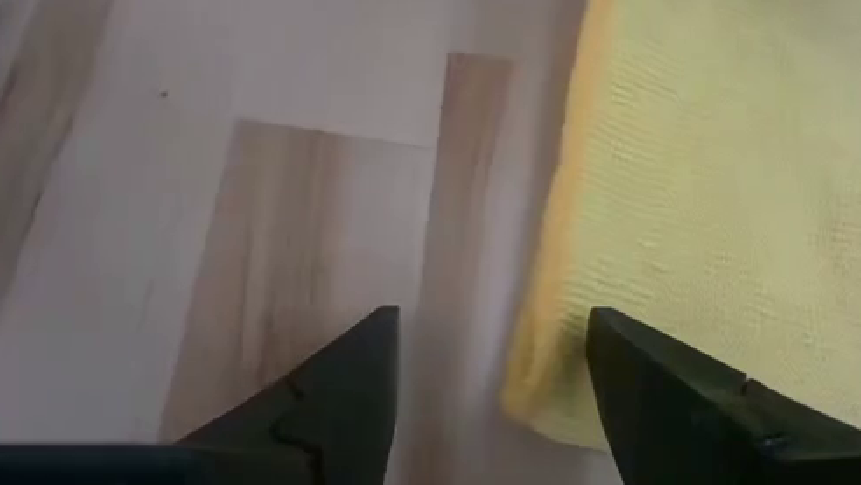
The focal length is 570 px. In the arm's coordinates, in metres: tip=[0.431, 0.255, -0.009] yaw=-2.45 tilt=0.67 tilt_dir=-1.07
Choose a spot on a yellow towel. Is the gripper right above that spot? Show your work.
Yellow towel: at (772, 216)
Where the gripper would land: (491, 328)
Error right in the image ≈ 0.066 m
Error up in the image ≈ 0.026 m
Image right, in the arm's axes = (cos(yaw), sin(yaw)) = (cos(-2.45), sin(-2.45)) = (-0.770, -0.638)
Image up, in the arm's axes = (-sin(yaw), cos(yaw)) = (0.638, -0.770)
Move = error right · image right + error up · image up = 0.066 · (-0.770, -0.638) + 0.026 · (0.638, -0.770) = (-0.034, -0.062) m
New position = tip + move = (0.431, 0.255) + (-0.034, -0.062) = (0.397, 0.193) m
Length of the move = √((-0.034)² + (-0.062)²) = 0.071 m
Lined up (within 0.02 m)? 0.071 ≥ 0.02, so no
